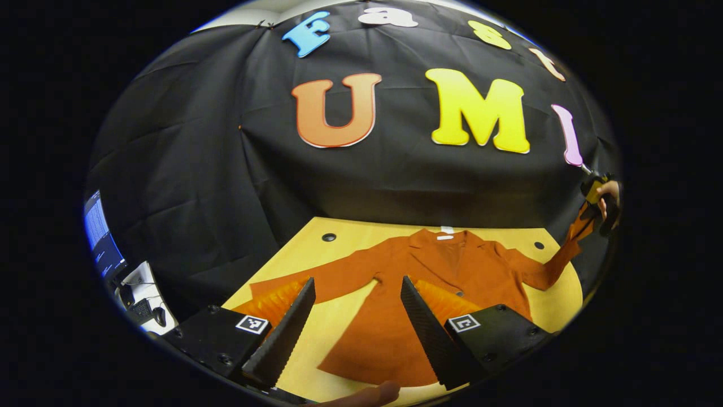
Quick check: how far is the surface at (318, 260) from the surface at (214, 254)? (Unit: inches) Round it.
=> Approximately 21 in.
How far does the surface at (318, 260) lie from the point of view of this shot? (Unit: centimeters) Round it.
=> Around 51 cm.
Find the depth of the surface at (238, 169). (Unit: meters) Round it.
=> I'd say 0.61 m.
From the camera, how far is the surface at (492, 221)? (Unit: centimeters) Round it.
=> It's about 54 cm away.
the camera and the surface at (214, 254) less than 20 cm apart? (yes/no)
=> No
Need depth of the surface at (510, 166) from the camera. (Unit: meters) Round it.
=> Roughly 0.40 m.
